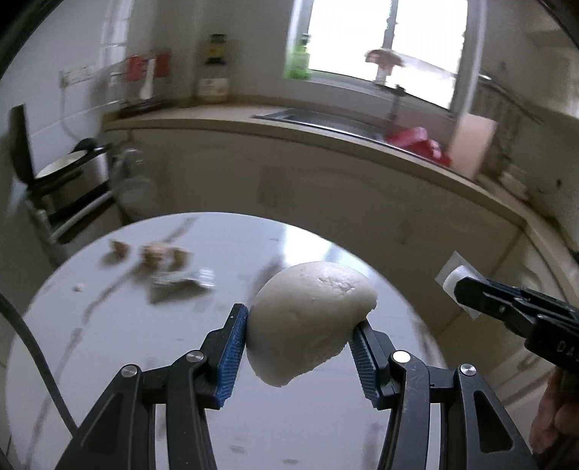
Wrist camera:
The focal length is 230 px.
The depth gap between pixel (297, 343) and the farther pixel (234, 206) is 0.73 metres.
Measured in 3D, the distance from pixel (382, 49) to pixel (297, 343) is 1.06 metres.
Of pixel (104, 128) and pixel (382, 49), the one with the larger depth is pixel (104, 128).
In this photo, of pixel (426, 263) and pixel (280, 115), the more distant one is pixel (280, 115).
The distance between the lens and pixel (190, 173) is 0.81 metres.
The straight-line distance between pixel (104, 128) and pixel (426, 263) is 1.47 metres.
